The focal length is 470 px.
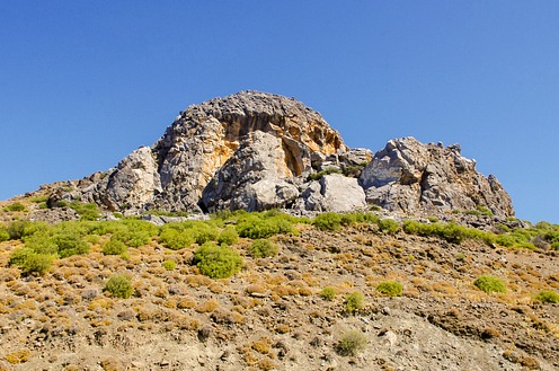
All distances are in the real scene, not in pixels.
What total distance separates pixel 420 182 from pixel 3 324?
41586mm

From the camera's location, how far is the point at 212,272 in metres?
24.9

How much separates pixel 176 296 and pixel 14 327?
6.79 meters

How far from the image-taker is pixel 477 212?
156 feet

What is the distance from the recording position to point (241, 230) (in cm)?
3210

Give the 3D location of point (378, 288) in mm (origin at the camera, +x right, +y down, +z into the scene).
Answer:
(5082, 5281, 24366)

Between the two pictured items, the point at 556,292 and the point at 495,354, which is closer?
the point at 495,354

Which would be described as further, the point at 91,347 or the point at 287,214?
the point at 287,214

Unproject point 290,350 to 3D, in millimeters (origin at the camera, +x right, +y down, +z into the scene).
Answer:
(419, 6510, 18756)

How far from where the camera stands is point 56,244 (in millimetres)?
26954

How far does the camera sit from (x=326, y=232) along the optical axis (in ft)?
109

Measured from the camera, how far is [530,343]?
2049cm

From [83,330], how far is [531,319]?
19.9 m

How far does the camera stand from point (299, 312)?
847 inches

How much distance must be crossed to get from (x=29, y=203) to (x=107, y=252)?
34040 millimetres

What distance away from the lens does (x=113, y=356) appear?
17.1 m

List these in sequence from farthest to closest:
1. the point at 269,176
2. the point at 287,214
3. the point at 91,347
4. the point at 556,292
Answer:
the point at 269,176 > the point at 287,214 > the point at 556,292 > the point at 91,347

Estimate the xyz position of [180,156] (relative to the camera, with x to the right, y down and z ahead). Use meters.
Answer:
(-12.75, -3.79, 60.06)

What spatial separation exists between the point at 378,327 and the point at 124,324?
1082 centimetres

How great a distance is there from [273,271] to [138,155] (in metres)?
36.8

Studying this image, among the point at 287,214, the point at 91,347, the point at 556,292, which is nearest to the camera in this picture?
the point at 91,347

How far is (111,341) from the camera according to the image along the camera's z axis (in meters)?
18.0

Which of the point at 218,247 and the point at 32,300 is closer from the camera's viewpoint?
the point at 32,300
